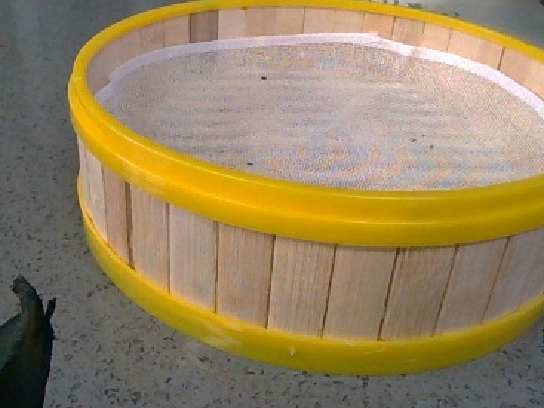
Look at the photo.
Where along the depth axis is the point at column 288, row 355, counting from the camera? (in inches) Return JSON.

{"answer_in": 7}

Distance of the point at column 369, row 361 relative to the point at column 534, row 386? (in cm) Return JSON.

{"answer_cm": 6}

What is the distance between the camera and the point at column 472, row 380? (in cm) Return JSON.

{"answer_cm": 20}

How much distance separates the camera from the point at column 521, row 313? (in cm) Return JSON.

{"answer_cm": 20}

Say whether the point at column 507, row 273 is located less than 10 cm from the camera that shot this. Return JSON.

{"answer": false}

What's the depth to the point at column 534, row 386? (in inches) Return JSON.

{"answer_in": 8}

